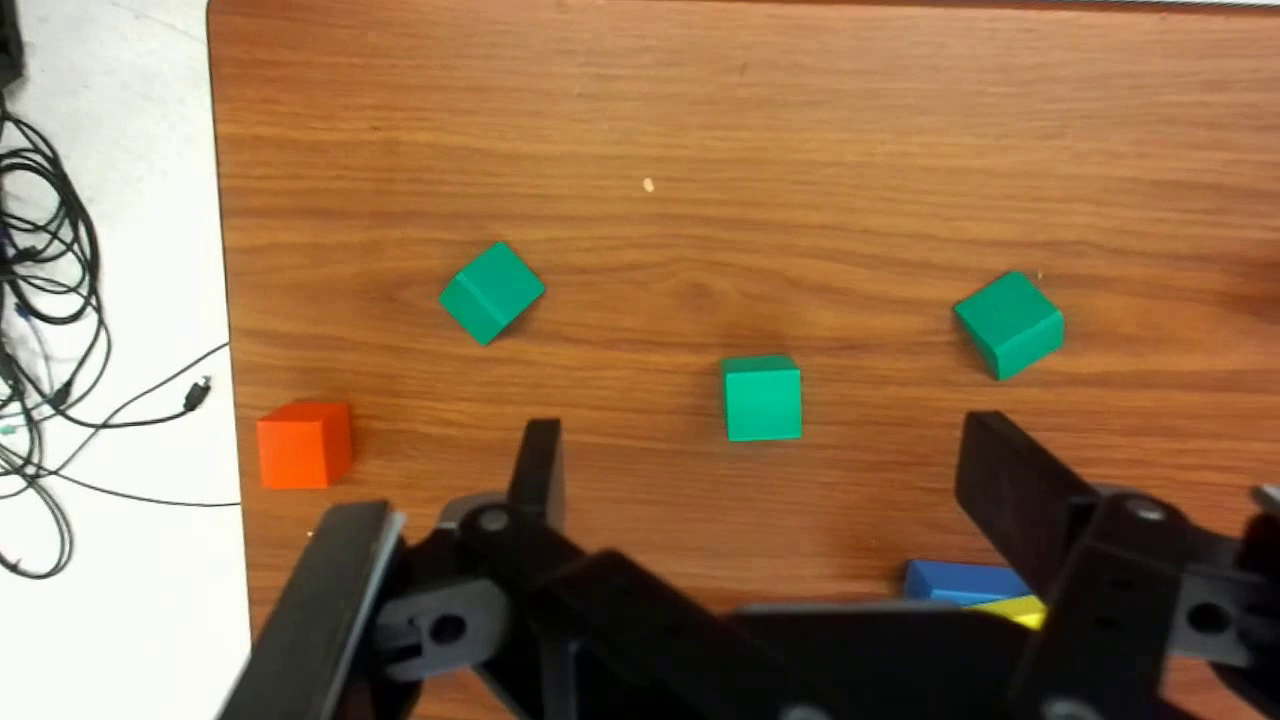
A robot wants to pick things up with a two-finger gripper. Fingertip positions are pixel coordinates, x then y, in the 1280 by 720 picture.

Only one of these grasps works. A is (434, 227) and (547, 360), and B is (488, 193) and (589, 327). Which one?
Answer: A

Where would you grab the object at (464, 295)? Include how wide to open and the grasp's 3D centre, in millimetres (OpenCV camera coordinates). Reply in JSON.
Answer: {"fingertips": [[451, 249], [532, 337]], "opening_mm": 52, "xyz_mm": [-65, -29, 323]}

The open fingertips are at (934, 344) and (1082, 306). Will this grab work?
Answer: Yes

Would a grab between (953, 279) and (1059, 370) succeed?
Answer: No

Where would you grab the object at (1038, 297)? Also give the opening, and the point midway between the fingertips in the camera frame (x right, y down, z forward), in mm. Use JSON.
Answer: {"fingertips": [[950, 358], [1067, 292]], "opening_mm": 53, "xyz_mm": [156, -15, 311]}

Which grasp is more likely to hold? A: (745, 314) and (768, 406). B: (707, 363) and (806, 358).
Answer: B

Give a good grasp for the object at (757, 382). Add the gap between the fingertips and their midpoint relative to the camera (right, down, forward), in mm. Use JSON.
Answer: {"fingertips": [[699, 393], [816, 386]], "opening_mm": 51, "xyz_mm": [52, 13, 321]}

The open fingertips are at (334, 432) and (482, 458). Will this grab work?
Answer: No

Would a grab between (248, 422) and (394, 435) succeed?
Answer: Yes

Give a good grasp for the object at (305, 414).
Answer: [[244, 421], [399, 451]]

